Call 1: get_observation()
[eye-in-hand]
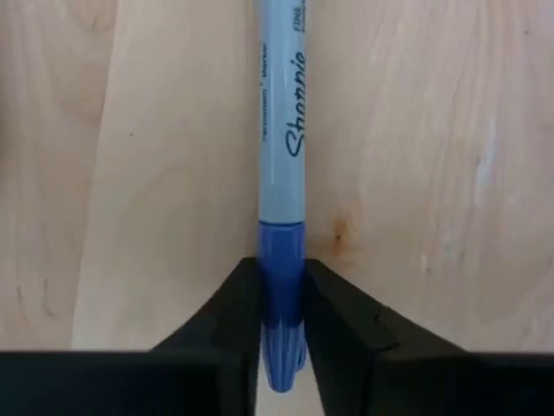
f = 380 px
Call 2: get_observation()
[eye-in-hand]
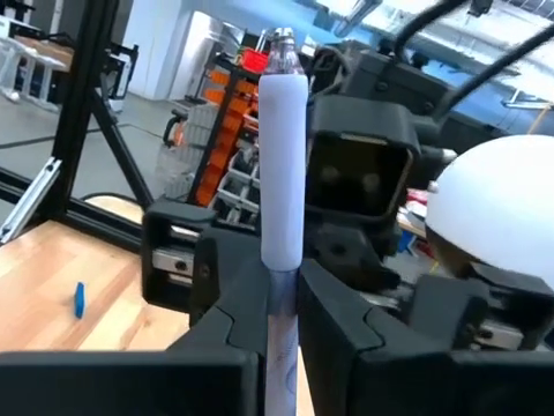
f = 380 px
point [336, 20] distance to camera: 477.7 centimetres
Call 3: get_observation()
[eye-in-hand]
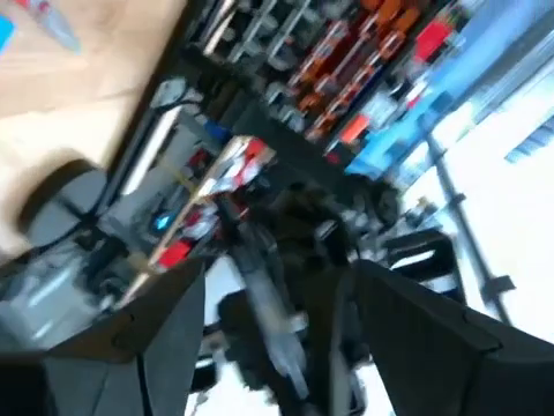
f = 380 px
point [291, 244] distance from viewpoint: 24.1 centimetres
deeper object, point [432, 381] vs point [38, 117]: point [38, 117]
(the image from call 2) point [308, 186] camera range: 17.9 centimetres
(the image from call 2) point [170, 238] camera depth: 17.7 centimetres
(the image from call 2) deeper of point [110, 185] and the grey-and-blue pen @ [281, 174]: point [110, 185]
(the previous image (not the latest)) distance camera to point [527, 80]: 452.2 centimetres
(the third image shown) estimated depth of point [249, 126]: 56.1 centimetres
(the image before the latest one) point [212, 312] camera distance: 7.0 centimetres
